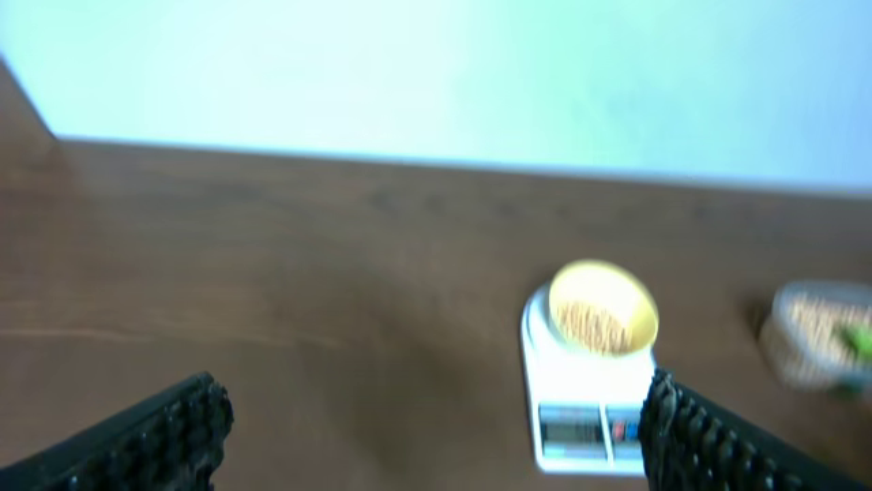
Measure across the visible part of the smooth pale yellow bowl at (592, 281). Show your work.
True span ~ 11.3 cm
Edges: (549, 308), (656, 308)
Span in the image = 656 - 549 = 107 px
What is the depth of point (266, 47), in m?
0.593
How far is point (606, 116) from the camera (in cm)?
68.3
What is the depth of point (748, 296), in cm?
61.1
